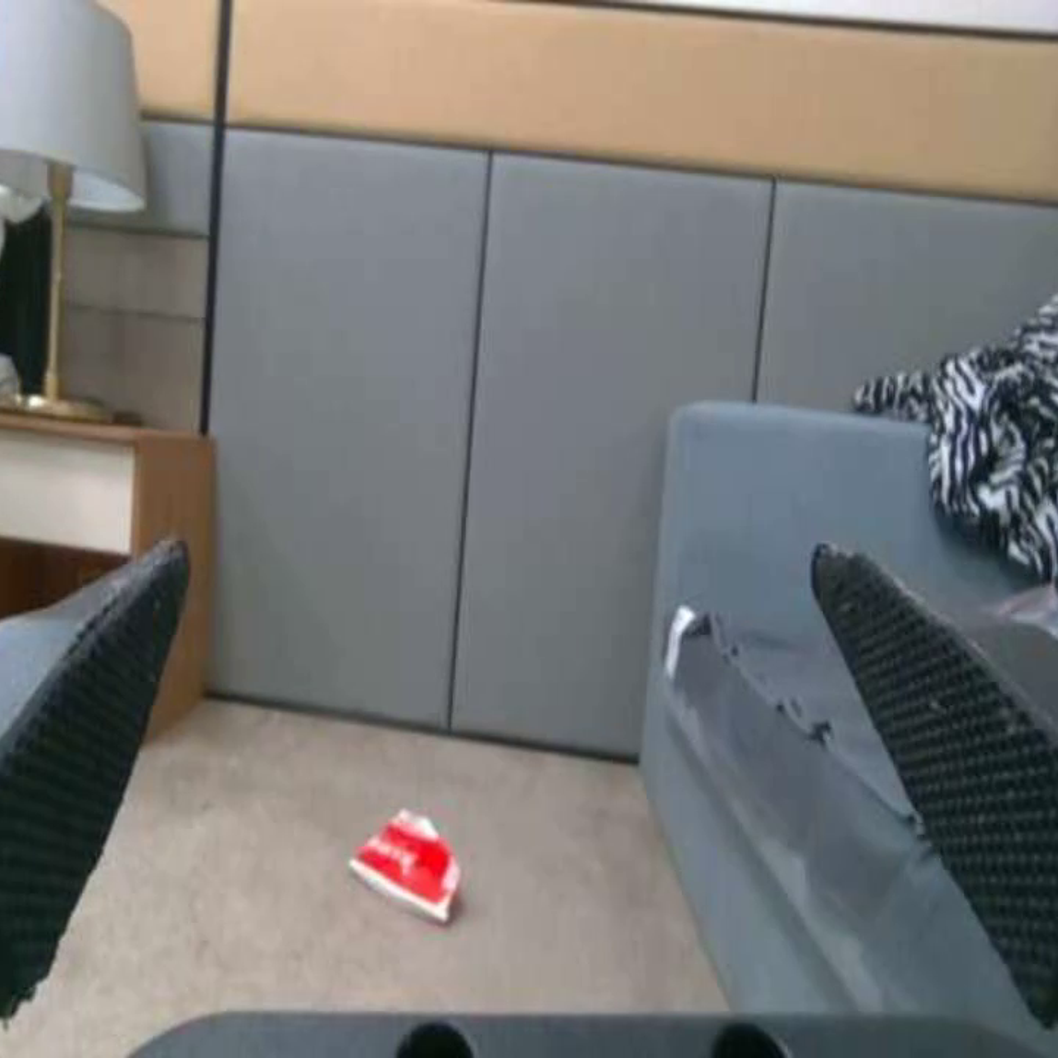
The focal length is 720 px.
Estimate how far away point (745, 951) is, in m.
0.687
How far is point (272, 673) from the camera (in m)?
1.581
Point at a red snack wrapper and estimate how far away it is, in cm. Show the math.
Location: (407, 864)
Edges: (372, 839), (458, 885)
Span in pixels = √((458 − 372)² + (885 − 839)²) = 98 px
Actual span ≈ 13.3 cm
Distance = focal length × actual span ÷ span in pixels = 720 × 13.3 ÷ 98 = 97.7 cm
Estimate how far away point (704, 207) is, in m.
1.368
